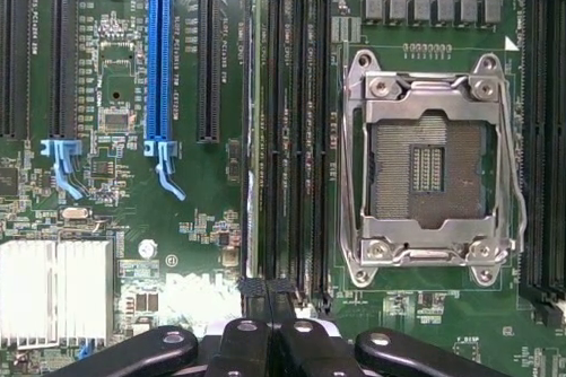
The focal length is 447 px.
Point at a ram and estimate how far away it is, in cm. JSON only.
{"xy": [251, 116], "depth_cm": 19.1}
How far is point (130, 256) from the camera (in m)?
0.192
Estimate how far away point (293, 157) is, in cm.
19.2
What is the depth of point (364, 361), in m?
0.097
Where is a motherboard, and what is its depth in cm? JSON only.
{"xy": [169, 250], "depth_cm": 19.3}
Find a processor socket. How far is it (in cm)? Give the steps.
Location: (428, 169)
Edges: (433, 74), (433, 265)
Apparent span = 265 - 74 = 191 px
Actual span ≈ 8.4 cm
Distance = focal length * actual span / apparent span = 447 * 8.4 / 191 = 19.7 cm
